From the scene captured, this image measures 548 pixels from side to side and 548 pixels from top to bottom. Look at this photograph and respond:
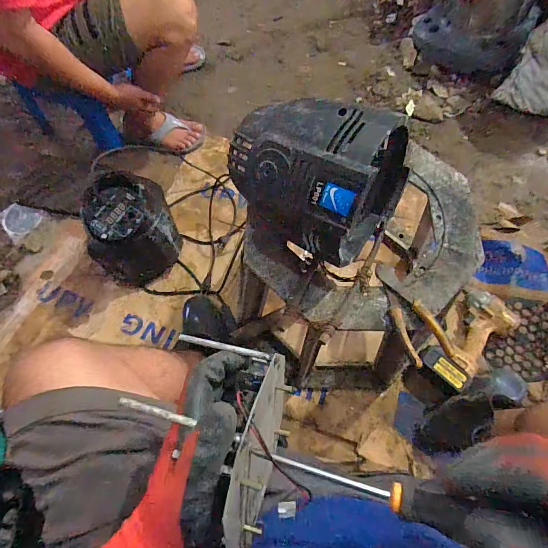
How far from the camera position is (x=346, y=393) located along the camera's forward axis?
0.833 meters

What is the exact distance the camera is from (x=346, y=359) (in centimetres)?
83.5

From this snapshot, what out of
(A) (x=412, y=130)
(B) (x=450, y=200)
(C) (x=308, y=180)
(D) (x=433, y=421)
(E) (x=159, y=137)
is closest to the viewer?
(C) (x=308, y=180)

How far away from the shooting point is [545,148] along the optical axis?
3.516 feet

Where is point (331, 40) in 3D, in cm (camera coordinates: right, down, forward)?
(21.0, -85.2, 130.7)

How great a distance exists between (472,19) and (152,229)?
47.13 inches

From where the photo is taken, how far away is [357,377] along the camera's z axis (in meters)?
0.841

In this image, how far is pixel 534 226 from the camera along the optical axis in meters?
0.943

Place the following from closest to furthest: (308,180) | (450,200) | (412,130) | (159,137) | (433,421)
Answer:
(308,180) < (450,200) < (433,421) < (159,137) < (412,130)

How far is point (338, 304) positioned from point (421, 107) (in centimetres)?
95.4

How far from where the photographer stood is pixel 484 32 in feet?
3.722

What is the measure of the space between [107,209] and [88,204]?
0.140ft

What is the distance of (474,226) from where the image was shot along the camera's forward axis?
23.51 inches

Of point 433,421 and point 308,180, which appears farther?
point 433,421

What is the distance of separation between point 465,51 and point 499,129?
298mm

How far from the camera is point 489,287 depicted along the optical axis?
2.946ft

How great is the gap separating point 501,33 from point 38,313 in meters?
1.578

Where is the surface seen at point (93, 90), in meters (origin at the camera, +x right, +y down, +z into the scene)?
(-0.443, -0.451, 0.881)

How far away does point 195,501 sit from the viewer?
227mm

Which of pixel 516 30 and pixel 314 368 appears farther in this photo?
pixel 516 30

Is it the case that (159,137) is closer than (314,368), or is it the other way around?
(314,368)

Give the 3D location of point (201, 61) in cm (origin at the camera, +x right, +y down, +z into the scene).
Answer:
(-25.2, -73.6, 124.0)

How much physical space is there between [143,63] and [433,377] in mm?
1004
